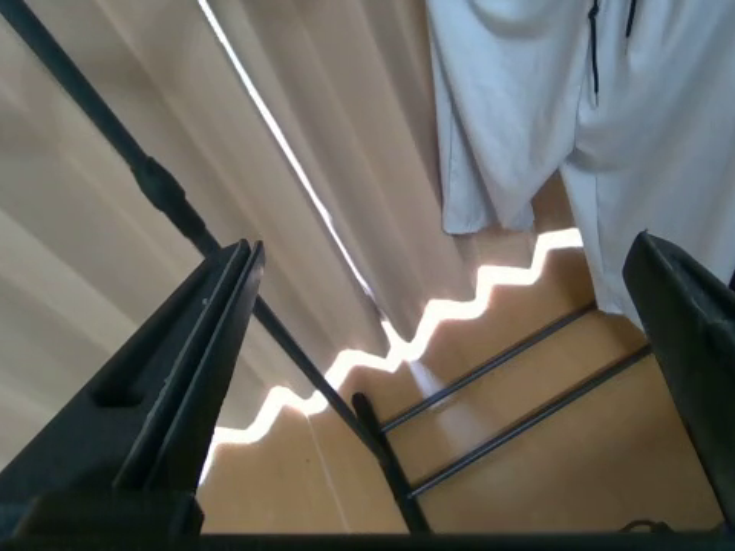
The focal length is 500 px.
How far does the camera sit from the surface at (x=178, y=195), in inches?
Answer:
Its depth is about 20.4 in.
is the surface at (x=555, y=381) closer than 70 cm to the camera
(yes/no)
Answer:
No
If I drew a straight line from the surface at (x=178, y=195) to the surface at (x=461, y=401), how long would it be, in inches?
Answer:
Estimated: 30.5 in.
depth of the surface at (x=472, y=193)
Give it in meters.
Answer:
Roughly 0.930 m from the viewpoint.
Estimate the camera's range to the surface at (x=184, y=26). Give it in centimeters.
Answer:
I'd say 67.7 cm.
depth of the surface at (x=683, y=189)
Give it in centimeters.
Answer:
The depth is 57.7 cm.
